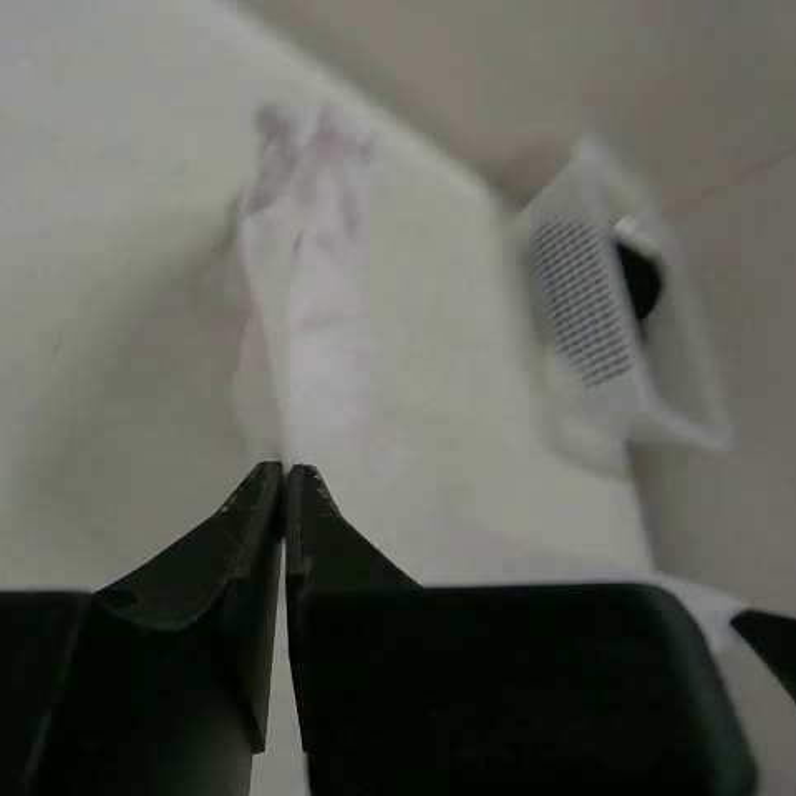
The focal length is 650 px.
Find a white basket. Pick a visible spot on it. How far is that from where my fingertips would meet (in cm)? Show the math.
Where the fingertips would meet: pixel (283, 479), depth ≈ 14.9 cm
White basket: pixel (665, 380), depth ≈ 82.6 cm
Forward = object depth - fingertip depth = 82.6 - 14.9 = 67.7 cm
Right of the fingertips ≈ 47.0 cm
Down from the fingertips ≈ -5.1 cm
Distance = √(forward² + right² + down²) = √(67.7² + 47.0² + (-5.1)²) = 82.6 cm
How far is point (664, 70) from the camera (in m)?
0.666
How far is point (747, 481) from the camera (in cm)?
74.4
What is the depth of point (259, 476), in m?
0.132
